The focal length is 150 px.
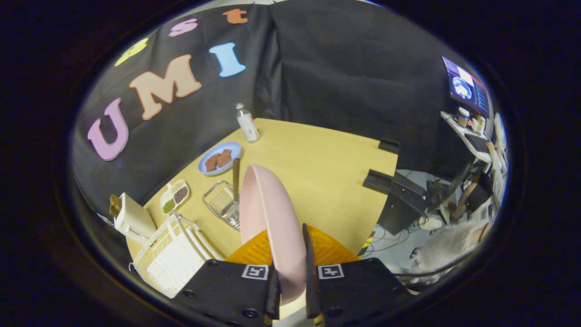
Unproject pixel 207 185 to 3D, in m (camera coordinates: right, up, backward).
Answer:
(-0.323, -0.068, -0.486)

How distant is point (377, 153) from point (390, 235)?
0.470 meters

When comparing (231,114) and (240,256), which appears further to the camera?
(231,114)

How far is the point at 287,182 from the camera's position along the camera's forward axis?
0.424 metres

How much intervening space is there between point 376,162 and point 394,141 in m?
0.122

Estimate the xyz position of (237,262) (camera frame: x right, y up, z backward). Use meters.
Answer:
(-0.036, -0.068, -0.072)

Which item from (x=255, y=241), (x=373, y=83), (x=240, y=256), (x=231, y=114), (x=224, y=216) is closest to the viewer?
(x=240, y=256)

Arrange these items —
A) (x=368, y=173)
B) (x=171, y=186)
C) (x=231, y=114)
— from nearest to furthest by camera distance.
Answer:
(x=368, y=173)
(x=171, y=186)
(x=231, y=114)

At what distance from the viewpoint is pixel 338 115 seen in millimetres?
983

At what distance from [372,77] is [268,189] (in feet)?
3.158

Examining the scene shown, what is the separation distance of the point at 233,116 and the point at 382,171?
0.906m

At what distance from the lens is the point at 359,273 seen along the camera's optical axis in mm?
53

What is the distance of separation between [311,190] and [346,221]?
0.435 feet

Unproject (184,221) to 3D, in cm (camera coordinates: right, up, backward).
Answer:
(-30.0, -16.5, -30.3)

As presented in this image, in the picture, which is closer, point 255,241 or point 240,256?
point 240,256

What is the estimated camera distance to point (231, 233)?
31.6cm

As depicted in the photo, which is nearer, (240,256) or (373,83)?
(240,256)

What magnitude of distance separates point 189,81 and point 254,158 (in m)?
0.677

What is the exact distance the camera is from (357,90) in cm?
75.2

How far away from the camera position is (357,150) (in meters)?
0.455

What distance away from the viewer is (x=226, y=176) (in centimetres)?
50.6

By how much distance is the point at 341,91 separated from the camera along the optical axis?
32.67 inches

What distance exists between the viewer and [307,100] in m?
1.038
